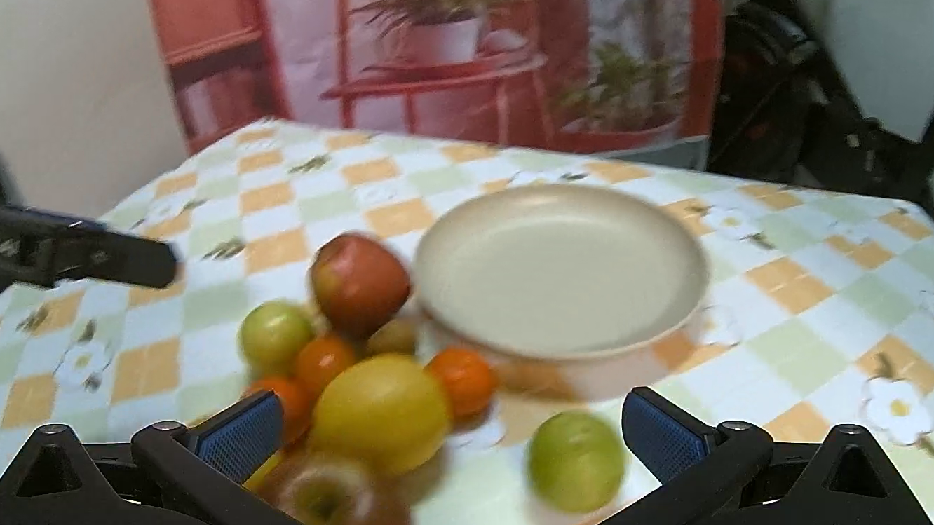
Taking the plate @ (559, 263) as reference, does the red apple @ (358, 283) lie to the right or left of it in the picture?
Answer: left
Does the red apple @ (358, 283) measure wider than 2 cm? Answer yes or no.
Answer: yes
To end up at the lone green apple @ (576, 459), should the large yellow fruit @ (381, 411) be nudged left or right?
Answer: right
compared to the plate @ (559, 263), is the large yellow fruit @ (381, 411) farther from or closer to the camera?
Answer: closer
To bring the lone green apple @ (576, 459) over to the plate @ (559, 263), does the robot need to move it down or up in the image?
Answer: up
The lone green apple @ (576, 459) stays where it is. Does the red apple @ (358, 283) need to move up or down in the image to get there?
Answer: down
Which direction in the image, down or up, should the large yellow fruit @ (381, 411) be moved toward the red apple @ (358, 283)?
Answer: up
